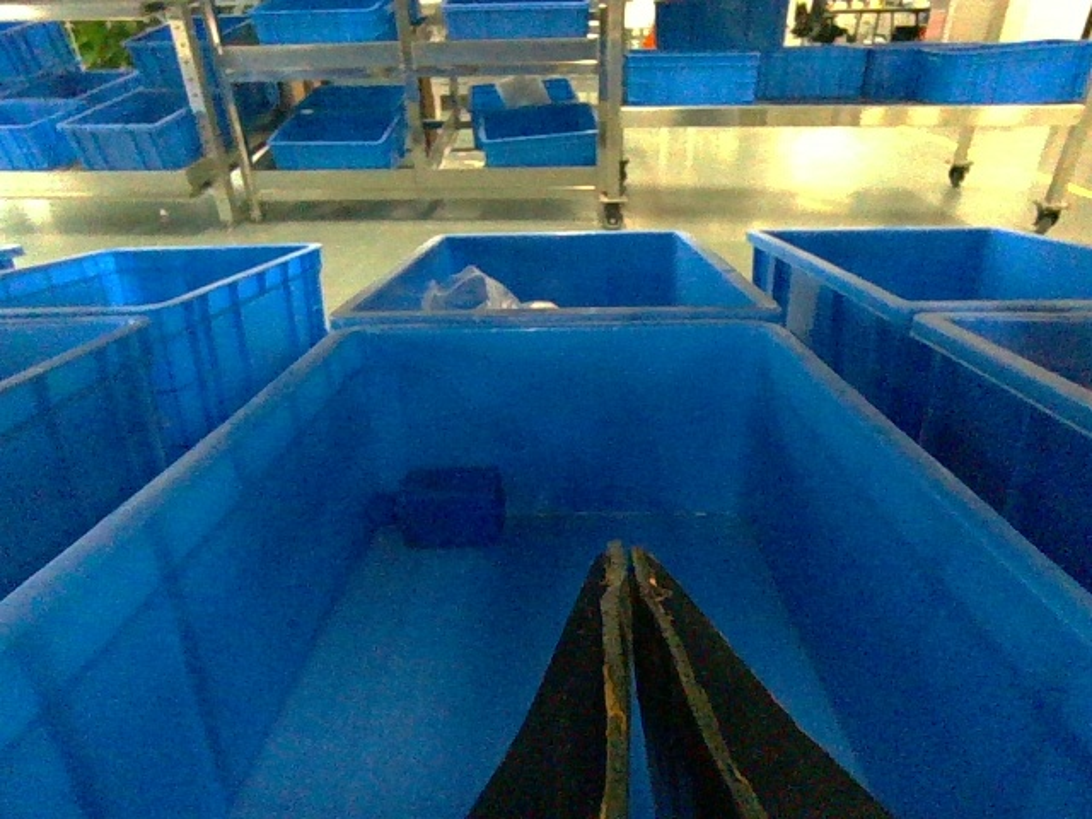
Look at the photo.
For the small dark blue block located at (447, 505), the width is 7.6 centimeters.
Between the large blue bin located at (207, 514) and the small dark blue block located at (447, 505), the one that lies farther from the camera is the small dark blue block.
